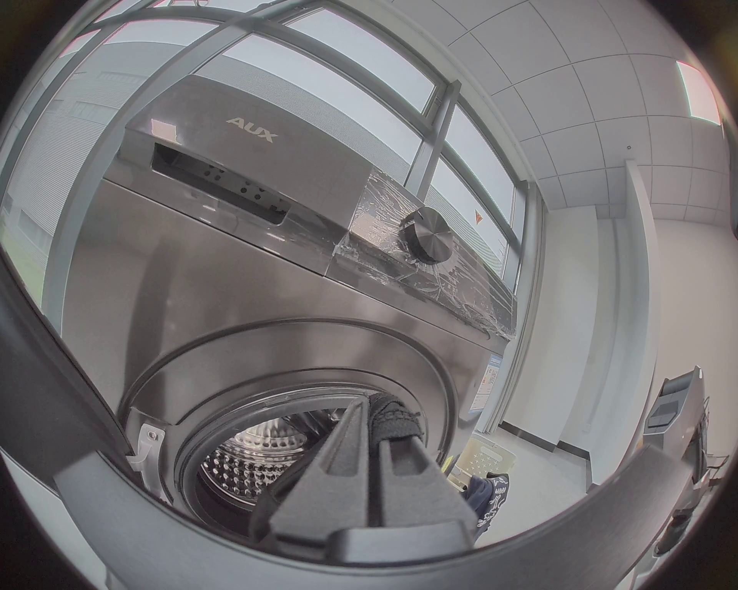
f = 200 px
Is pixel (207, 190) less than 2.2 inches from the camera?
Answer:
no
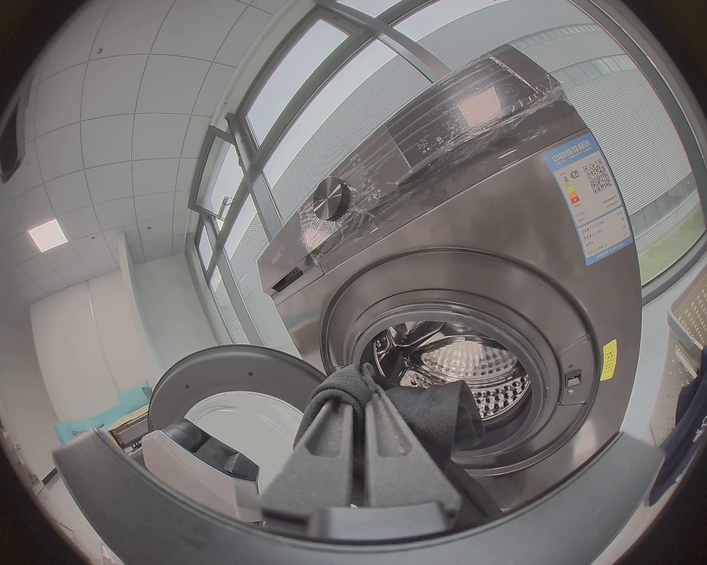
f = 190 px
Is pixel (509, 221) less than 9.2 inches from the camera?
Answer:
yes
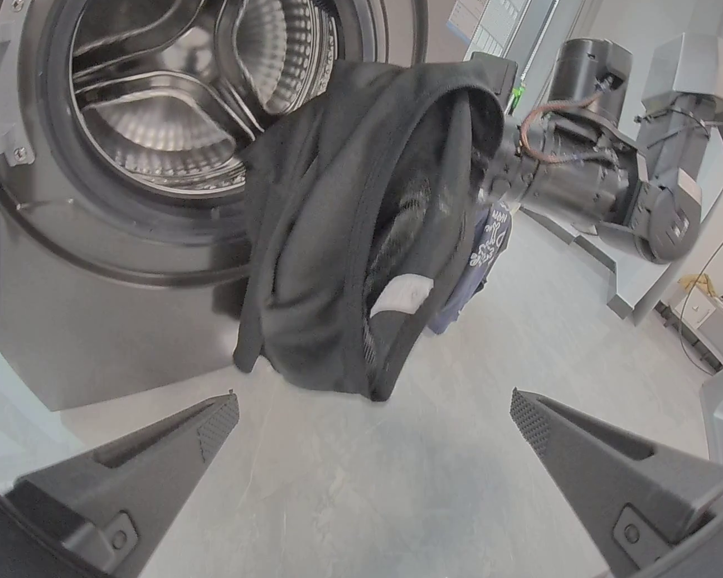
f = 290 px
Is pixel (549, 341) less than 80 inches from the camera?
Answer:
yes
